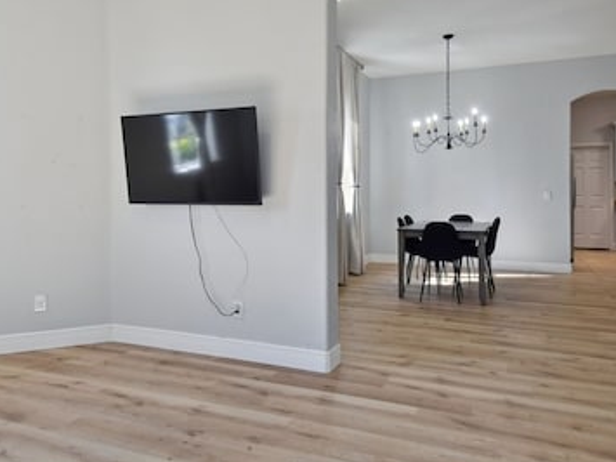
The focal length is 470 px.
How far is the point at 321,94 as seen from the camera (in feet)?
10.3

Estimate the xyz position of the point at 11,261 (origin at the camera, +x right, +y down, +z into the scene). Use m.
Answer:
(-2.31, 0.22, 3.62)

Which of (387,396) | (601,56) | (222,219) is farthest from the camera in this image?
(601,56)

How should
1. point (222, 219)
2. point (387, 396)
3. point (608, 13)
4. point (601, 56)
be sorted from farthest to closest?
point (601, 56)
point (608, 13)
point (222, 219)
point (387, 396)

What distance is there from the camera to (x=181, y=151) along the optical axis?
3368mm

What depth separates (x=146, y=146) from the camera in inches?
137

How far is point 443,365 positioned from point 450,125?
214 inches

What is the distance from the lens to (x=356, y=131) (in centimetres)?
715

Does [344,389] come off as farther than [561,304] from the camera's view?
No

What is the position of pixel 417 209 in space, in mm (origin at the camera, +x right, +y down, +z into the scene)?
(1894, -412, 8199)

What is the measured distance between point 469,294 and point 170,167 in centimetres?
404

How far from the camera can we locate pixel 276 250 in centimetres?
340

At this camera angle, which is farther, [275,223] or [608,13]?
[608,13]

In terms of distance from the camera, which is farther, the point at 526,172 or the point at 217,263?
the point at 526,172

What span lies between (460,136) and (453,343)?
462 cm

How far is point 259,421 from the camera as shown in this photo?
2639 millimetres

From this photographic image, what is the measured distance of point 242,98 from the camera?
3359 millimetres

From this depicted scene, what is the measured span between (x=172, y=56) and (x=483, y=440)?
10.8 ft

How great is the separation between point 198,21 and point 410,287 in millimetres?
4276

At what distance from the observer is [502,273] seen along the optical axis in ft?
24.3

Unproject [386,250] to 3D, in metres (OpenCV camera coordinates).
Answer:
(1.38, 0.32, 8.47)

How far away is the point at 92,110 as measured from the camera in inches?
148

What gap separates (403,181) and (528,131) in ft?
7.01
